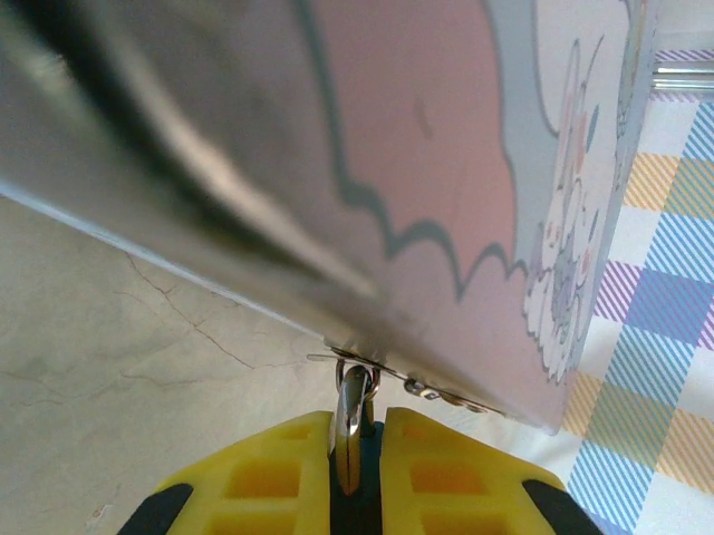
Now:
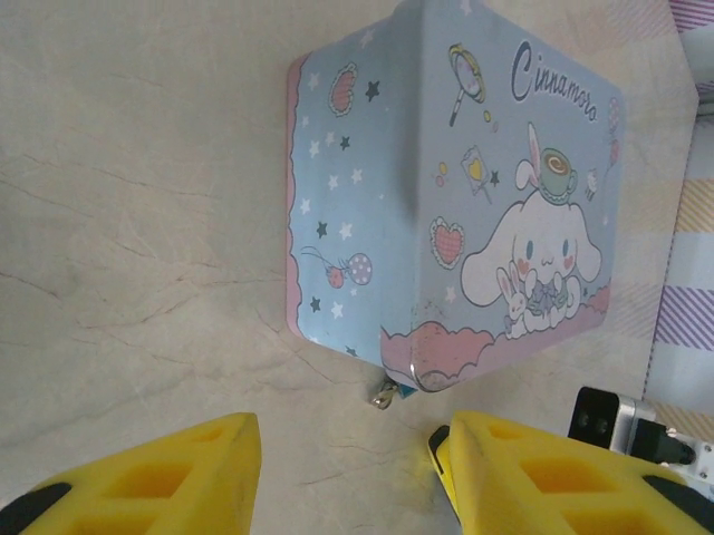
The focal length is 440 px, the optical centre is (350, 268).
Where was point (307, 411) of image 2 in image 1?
[205, 412]
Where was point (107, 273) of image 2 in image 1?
out of view
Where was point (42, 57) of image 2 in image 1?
out of view
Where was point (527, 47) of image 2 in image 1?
out of view
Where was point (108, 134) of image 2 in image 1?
out of view
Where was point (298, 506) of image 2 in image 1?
out of view
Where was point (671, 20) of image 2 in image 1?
out of view
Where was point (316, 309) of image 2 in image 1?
moved
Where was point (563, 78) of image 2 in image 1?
out of view
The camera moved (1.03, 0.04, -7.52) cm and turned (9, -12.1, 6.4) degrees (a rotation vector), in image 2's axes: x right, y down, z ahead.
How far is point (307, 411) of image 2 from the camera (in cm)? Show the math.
Match in image 1: (205, 412)
Lens distortion: small
Without the rotation = (205, 412) rotated by (-9, 12.1, -6.4) degrees = (317, 496)
Parallax in y = 496 − 411 = 85 px
Pixels from centre = 496 − 268 = 228 px
Depth = (focal length × move down − pixels from centre × move ahead) ÷ parallax = (440 × 0.04 − 228 × (-7.52)) ÷ 85 = (17.6 − (-1714.56)) ÷ 85 = 1732.16 ÷ 85 = 20.4 cm
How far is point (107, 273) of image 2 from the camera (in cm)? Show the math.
Match in image 1: out of view, so can't triangulate
Depth ≈ 14.4 cm
